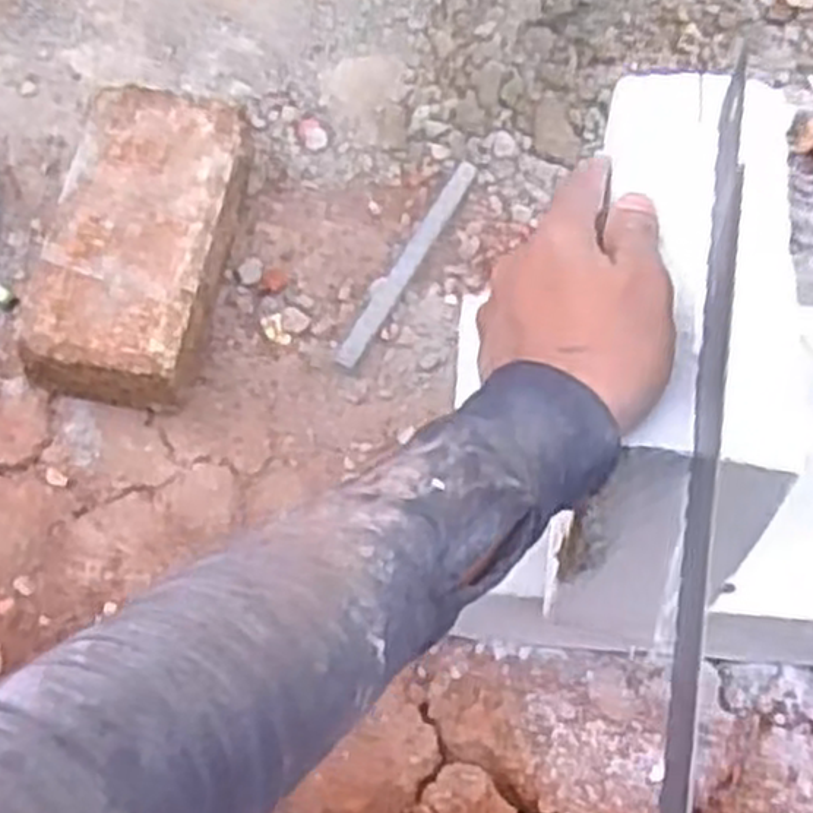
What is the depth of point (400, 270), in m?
0.76
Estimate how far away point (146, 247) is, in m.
0.69
